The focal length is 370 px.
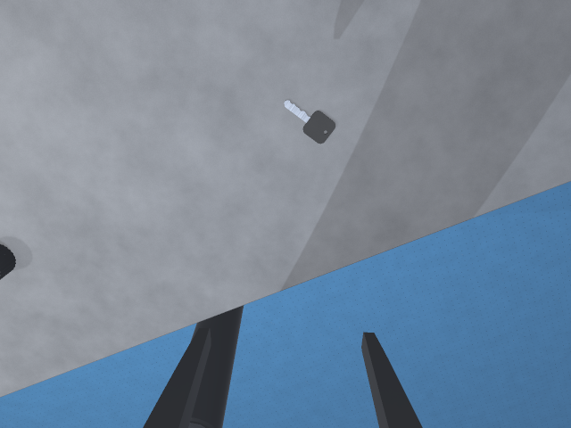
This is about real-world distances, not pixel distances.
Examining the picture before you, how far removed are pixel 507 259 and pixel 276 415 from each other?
1.291 meters

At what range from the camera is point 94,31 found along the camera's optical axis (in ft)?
1.165

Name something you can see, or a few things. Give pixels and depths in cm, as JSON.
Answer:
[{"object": "key", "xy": [313, 123], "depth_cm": 38.5}]

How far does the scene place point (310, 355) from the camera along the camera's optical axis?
1694 millimetres

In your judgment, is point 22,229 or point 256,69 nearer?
point 256,69

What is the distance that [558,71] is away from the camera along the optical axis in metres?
0.367

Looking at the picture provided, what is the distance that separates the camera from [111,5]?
34.6 cm

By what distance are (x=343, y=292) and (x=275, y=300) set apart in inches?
11.33

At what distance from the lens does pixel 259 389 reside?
1.780m

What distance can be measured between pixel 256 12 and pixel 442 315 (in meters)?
1.566

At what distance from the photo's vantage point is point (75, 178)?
1.357 feet

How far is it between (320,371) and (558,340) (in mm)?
1066

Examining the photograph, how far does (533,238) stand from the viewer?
145.2 centimetres

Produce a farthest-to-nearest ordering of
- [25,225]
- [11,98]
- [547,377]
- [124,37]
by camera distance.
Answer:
[547,377] > [25,225] > [11,98] > [124,37]

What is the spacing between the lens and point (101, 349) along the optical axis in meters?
0.512

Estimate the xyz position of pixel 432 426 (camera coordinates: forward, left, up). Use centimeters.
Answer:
(187.5, -73.9, -107.2)

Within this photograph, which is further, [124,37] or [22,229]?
[22,229]

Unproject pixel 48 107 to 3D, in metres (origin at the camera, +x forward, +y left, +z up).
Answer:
(0.383, 0.244, 0.110)
